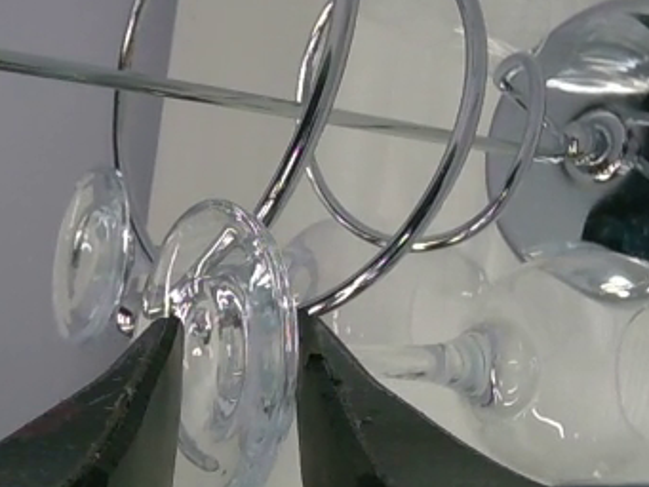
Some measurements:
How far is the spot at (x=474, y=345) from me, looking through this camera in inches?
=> 16.9
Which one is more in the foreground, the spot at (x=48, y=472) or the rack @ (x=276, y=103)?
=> spot at (x=48, y=472)
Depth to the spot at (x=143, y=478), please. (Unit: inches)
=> 3.5
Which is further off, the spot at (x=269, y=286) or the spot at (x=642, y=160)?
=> spot at (x=642, y=160)
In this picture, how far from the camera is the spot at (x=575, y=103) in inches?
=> 15.4
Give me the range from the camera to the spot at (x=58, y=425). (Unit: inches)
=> 3.5
